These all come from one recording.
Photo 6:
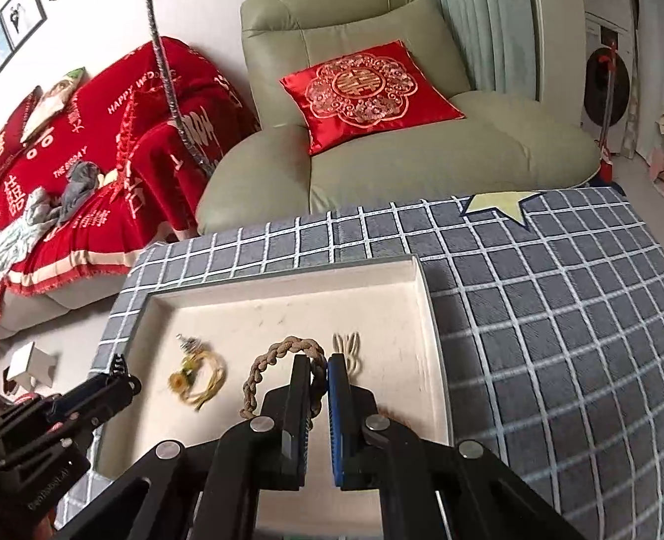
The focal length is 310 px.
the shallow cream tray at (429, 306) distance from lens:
22.0 centimetres
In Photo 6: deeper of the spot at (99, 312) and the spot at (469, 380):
the spot at (99, 312)
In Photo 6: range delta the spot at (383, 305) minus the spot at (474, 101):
-46.6 centimetres
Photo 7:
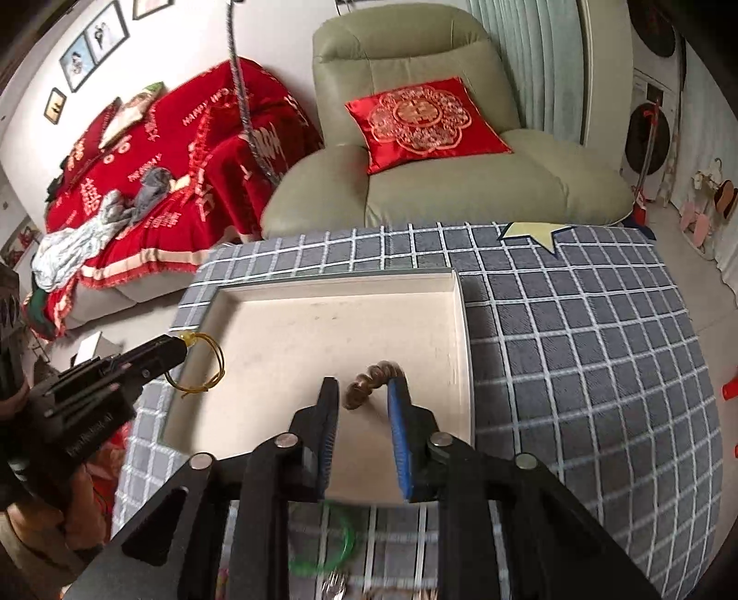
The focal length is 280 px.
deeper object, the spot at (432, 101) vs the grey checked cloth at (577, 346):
the spot at (432, 101)
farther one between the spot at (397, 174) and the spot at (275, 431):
the spot at (397, 174)
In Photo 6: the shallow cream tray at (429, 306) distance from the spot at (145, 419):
27.7 centimetres
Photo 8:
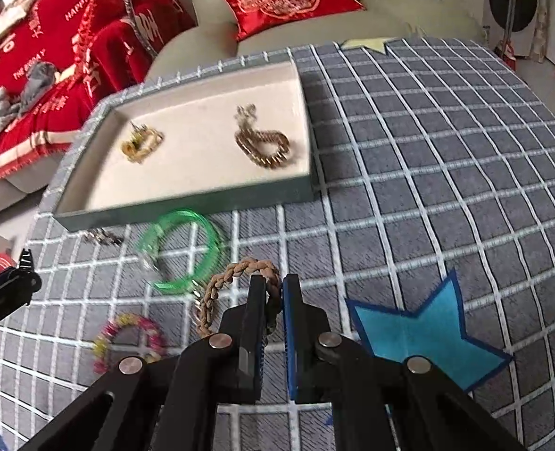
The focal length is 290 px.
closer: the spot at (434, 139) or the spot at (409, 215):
the spot at (409, 215)
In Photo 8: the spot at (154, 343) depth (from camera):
19.6 centimetres
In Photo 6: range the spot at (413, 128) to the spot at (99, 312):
156.3 centimetres
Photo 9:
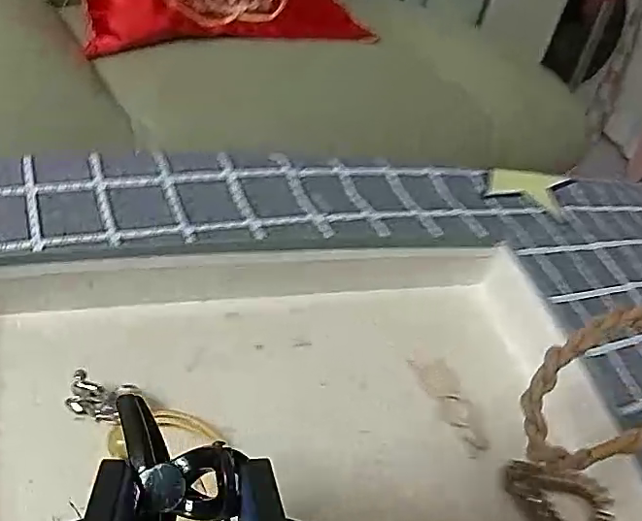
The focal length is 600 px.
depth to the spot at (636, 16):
200.5 centimetres
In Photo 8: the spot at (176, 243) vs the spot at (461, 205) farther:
the spot at (176, 243)
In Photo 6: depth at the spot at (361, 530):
14.6 centimetres
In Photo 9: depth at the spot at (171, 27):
70.2 centimetres
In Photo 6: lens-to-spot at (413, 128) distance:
66.5 centimetres
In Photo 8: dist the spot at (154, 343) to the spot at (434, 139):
31.4 centimetres
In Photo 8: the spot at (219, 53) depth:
64.5 centimetres
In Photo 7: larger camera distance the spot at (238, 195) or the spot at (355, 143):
the spot at (355, 143)
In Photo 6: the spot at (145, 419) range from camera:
22.8 centimetres
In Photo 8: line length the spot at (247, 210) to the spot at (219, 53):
59.6 centimetres
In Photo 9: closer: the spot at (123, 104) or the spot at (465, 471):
the spot at (465, 471)
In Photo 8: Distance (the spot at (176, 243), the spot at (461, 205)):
25.2 centimetres
